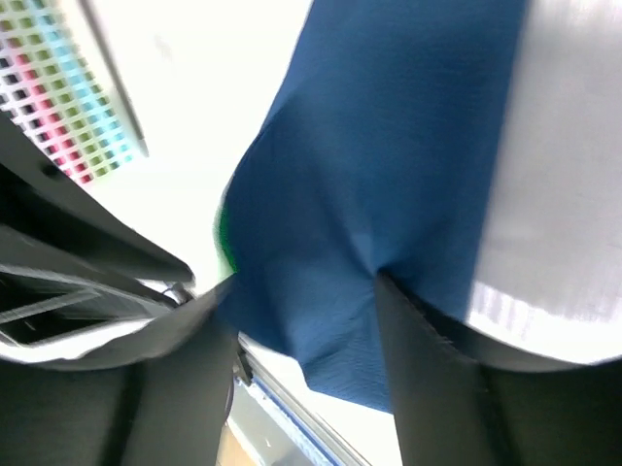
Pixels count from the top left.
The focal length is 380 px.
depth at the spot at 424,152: 129 mm
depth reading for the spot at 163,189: 376 mm
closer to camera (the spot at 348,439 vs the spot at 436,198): the spot at 436,198
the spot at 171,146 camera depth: 306 mm
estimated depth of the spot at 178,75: 240 mm
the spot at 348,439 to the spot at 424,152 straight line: 266 mm
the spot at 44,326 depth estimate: 174 mm
